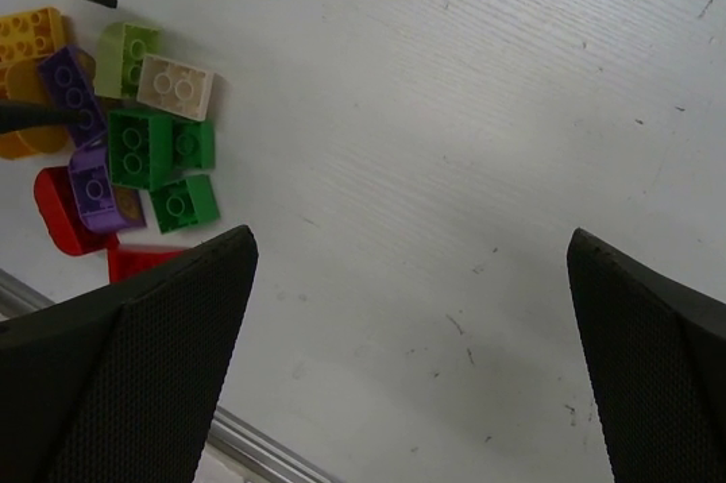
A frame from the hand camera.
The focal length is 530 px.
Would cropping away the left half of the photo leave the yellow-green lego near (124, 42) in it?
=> No
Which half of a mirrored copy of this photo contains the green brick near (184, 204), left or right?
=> Right
